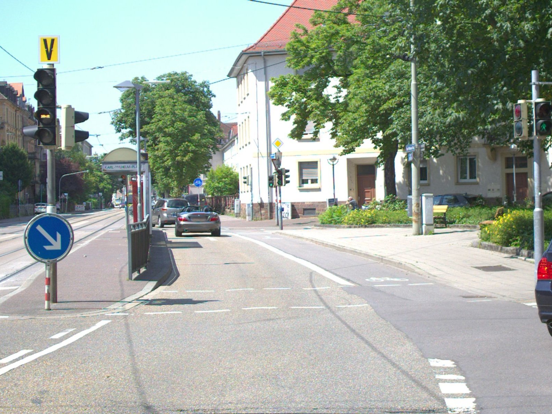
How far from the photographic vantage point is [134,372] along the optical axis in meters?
10.5

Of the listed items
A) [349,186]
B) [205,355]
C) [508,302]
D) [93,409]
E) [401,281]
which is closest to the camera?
[93,409]

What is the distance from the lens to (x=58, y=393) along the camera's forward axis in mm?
9330

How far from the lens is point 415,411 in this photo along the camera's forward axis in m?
8.60

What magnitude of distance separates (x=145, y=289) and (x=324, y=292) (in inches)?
119

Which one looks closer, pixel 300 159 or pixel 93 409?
pixel 93 409

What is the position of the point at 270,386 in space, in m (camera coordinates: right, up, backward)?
(-0.05, -1.45, -9.64)

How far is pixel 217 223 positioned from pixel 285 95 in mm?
19647

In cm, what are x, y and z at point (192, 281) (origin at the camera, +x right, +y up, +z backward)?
(-157, -140, -2233)

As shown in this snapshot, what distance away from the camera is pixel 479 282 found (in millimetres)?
21770

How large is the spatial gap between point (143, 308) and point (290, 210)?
4276cm

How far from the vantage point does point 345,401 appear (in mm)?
8950

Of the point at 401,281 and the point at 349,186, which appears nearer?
the point at 401,281

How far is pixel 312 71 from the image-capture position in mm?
71665

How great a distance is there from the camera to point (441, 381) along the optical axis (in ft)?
32.7

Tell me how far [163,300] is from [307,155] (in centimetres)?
5403

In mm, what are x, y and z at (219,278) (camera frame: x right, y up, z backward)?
(-1112, -1387, -23159)

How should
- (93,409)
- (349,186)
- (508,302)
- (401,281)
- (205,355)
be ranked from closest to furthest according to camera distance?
1. (93,409)
2. (205,355)
3. (508,302)
4. (401,281)
5. (349,186)

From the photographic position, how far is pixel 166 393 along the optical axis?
934cm

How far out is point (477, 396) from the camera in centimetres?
919

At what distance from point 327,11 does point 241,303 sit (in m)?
50.5

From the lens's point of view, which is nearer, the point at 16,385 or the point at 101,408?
the point at 101,408

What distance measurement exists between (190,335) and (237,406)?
440 cm
